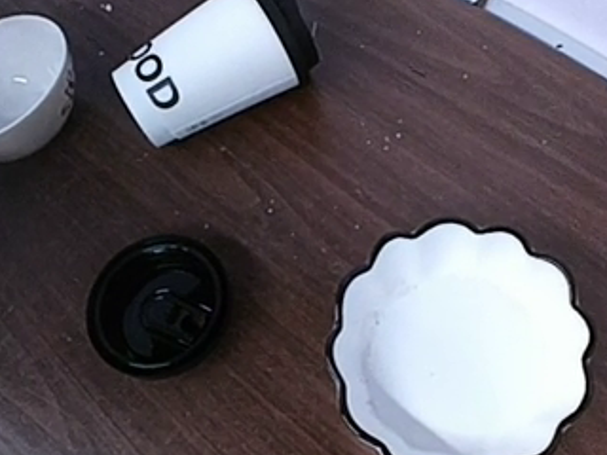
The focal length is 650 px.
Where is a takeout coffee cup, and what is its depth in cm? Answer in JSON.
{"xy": [211, 61], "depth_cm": 38.2}
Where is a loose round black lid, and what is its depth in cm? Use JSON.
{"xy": [158, 306], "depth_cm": 38.7}
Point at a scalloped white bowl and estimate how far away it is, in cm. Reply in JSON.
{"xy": [461, 349], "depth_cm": 34.2}
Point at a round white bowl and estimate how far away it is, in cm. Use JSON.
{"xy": [0, 84], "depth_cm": 46.6}
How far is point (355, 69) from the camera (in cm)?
44.6
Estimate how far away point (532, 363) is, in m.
0.330
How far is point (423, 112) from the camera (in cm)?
42.2
